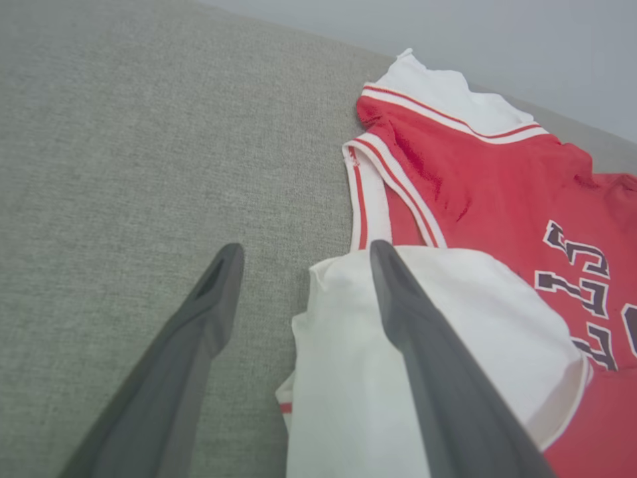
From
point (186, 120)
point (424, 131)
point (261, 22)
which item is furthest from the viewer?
point (261, 22)

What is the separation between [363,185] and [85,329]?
0.154m

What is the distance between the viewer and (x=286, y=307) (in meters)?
0.154

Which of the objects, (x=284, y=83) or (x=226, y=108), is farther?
(x=284, y=83)

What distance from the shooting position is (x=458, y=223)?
7.75 inches

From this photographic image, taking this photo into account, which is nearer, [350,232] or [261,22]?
[350,232]

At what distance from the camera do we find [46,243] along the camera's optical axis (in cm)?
13.9

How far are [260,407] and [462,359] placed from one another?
0.314 feet

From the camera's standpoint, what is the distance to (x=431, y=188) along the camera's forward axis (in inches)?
8.14

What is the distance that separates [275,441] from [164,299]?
74 mm

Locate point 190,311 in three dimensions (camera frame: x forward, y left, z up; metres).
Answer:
(0.077, 0.030, -0.017)

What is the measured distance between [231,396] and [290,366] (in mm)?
27

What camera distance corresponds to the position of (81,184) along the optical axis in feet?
0.510

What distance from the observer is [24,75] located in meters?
0.179

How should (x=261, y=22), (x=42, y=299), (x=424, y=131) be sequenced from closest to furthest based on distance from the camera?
(x=42, y=299), (x=424, y=131), (x=261, y=22)

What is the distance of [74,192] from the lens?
0.501 feet

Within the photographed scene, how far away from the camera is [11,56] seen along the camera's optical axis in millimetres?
185

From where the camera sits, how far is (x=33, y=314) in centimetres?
12.6

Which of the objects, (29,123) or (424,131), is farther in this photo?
(424,131)

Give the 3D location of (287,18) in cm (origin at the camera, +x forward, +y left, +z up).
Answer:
(41.5, 4.1, 29.0)

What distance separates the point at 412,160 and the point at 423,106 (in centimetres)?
5.3

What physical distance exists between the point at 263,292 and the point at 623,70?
0.634 metres

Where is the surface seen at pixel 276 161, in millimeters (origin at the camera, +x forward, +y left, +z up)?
(194, 25, 46)
